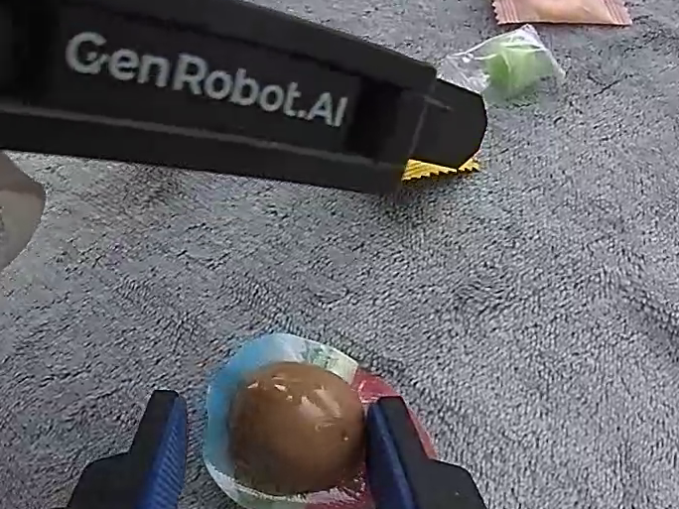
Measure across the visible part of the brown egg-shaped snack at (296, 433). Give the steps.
True size ≈ 2.8 cm
Edge pixels: (296, 361), (296, 494)
Size in the image = 494 − 361 = 133 px
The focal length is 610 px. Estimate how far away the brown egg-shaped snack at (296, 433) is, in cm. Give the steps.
Distance = focal length × true size / size in the image = 610 × 2.8 / 133 = 12.8 cm
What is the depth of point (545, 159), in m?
0.152
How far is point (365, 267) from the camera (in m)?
0.149
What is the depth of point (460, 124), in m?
0.127
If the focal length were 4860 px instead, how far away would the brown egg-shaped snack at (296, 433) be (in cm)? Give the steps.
Distance = focal length × true size / size in the image = 4860 × 2.8 / 133 = 102.3 cm
